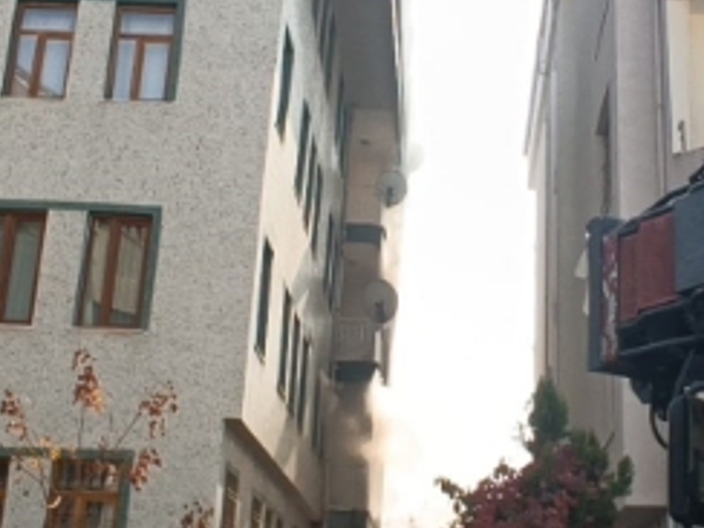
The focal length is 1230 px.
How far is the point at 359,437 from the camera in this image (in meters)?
25.9

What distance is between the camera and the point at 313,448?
72.9 ft

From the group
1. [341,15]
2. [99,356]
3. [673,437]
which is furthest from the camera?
[341,15]

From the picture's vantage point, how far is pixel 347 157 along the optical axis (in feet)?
87.5

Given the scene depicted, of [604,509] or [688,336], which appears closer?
[688,336]

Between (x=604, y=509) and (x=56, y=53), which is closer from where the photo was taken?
(x=604, y=509)

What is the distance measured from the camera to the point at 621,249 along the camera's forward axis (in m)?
6.70

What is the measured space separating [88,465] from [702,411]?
31.7ft

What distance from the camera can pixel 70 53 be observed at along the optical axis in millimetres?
15092

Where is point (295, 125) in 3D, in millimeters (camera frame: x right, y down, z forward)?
(-770, -1963, 17481)

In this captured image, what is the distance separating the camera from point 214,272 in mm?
14077

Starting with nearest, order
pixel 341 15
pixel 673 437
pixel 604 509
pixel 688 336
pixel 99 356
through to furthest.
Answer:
pixel 673 437, pixel 688 336, pixel 604 509, pixel 99 356, pixel 341 15

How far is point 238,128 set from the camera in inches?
575

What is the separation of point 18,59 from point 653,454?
28.9ft

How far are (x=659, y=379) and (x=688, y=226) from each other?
1031 mm

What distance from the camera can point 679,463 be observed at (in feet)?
15.1

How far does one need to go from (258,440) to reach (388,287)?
1174 centimetres

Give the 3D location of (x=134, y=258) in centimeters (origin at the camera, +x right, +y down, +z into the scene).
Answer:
(-246, -8, 1436)

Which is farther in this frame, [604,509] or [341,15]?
[341,15]

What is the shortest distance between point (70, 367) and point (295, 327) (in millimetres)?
5749

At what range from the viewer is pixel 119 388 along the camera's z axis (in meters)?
13.6

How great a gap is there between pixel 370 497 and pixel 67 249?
13.7 metres

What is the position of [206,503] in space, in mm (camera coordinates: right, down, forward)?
(-1493, 2492, 13169)
